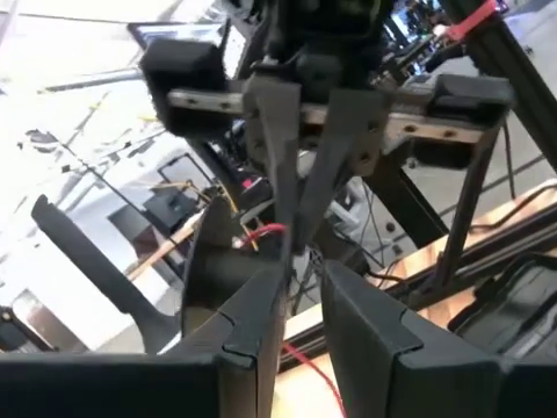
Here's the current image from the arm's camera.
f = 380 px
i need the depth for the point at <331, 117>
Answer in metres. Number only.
0.178
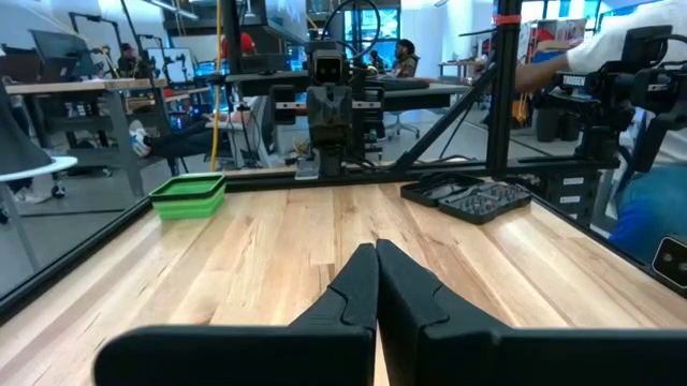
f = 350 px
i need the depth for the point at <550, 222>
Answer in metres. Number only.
0.546
